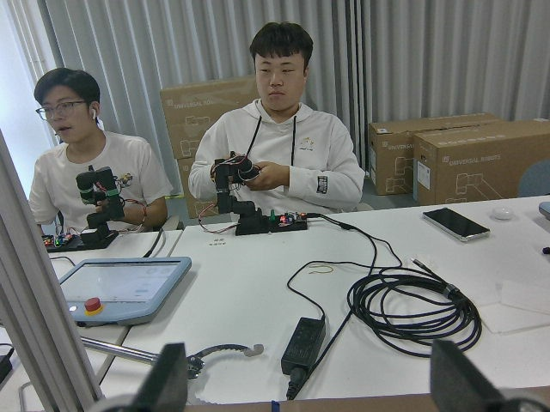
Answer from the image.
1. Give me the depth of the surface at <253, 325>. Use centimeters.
73.7 cm
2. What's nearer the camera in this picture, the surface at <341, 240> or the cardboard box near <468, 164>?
the surface at <341, 240>
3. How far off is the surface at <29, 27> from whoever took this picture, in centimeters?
299.0 cm
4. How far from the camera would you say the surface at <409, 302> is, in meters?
0.745 m
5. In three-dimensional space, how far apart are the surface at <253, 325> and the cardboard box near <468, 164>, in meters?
2.179 m
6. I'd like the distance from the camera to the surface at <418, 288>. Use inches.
30.8 in
